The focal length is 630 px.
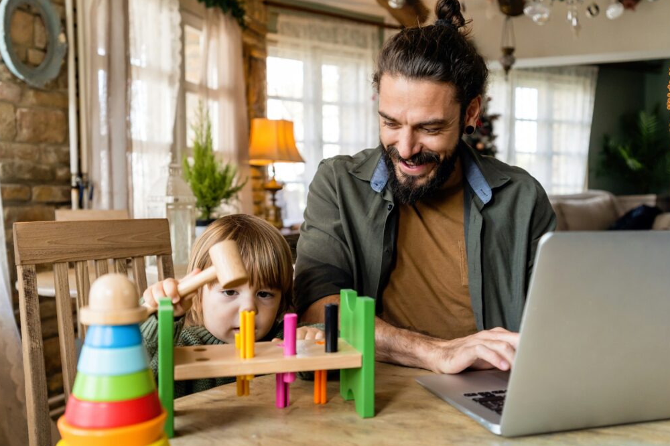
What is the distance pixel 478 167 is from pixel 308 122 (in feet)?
14.5

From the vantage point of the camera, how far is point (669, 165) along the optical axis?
621cm

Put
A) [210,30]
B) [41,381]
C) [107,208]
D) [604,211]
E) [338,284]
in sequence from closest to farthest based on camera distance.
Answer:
[41,381] < [338,284] < [107,208] < [210,30] < [604,211]

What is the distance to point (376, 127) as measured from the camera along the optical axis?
6386 mm

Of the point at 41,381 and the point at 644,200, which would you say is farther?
the point at 644,200

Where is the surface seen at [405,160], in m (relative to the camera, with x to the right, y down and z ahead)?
(0.16, -0.14, 1.46)

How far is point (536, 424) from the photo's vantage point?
73cm

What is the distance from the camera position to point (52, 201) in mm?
2934

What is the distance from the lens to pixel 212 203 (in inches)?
115

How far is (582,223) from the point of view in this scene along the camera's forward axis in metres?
5.22

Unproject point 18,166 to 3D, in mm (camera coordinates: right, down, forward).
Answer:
(-1358, -243, 2717)

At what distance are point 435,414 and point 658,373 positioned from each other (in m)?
0.27

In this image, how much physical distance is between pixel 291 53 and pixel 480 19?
214 centimetres

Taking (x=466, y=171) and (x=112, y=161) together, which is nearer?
(x=466, y=171)

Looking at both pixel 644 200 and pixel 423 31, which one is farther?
pixel 644 200

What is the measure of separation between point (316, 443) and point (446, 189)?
981 millimetres

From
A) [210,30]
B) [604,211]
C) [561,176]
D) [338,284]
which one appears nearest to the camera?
[338,284]

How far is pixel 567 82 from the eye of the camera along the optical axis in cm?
668

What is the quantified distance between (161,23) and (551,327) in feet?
11.8

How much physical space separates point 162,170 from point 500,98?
4053 mm

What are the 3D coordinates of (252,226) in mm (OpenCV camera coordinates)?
(-171, 6, 1307)

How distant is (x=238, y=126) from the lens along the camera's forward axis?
487 centimetres

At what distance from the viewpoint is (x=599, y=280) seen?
658 mm
